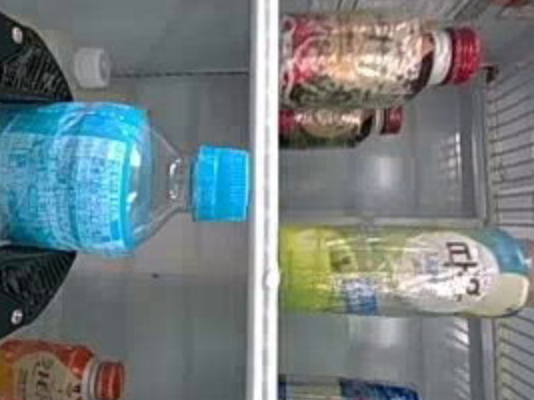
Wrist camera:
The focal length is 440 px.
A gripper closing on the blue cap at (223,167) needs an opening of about 2.2 cm.
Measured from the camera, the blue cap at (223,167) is 17.7 cm away.
